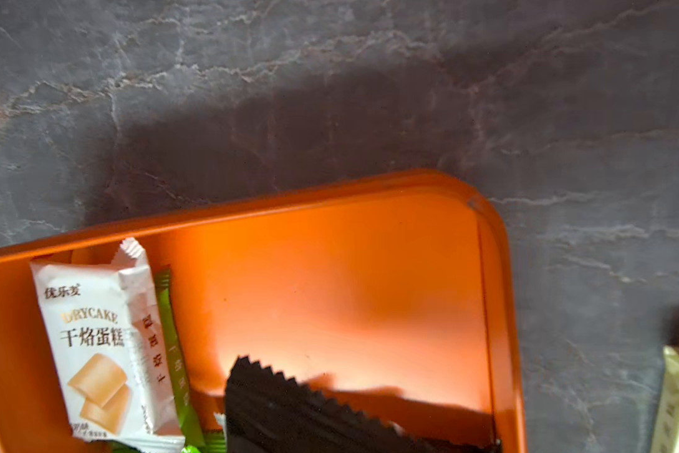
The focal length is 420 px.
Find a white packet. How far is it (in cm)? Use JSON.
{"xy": [100, 317], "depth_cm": 16.9}
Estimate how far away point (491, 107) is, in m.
0.15
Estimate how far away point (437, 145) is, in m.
0.16
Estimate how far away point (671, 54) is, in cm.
13.8
